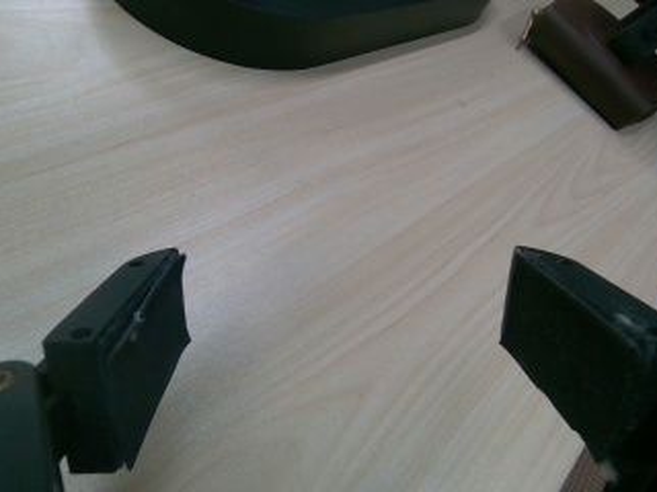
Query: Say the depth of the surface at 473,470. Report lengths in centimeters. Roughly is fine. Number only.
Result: 15
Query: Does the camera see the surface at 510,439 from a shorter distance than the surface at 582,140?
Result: Yes.
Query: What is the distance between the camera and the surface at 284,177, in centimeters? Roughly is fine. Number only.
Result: 18
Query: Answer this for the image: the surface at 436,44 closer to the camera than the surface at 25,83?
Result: No.
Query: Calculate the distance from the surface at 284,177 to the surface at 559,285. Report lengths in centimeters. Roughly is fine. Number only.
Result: 12
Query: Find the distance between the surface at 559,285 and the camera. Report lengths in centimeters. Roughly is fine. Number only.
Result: 8
